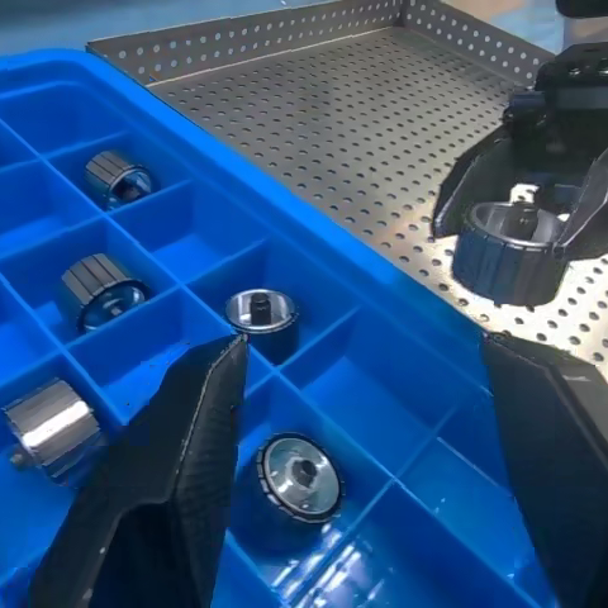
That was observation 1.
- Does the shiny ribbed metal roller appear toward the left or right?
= left
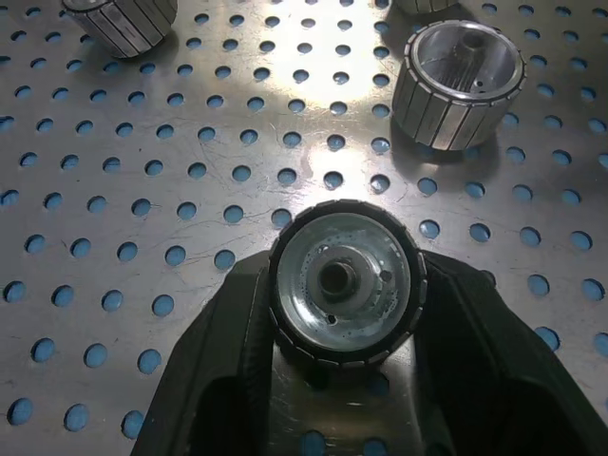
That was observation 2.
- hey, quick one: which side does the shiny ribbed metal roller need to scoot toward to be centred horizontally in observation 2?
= left
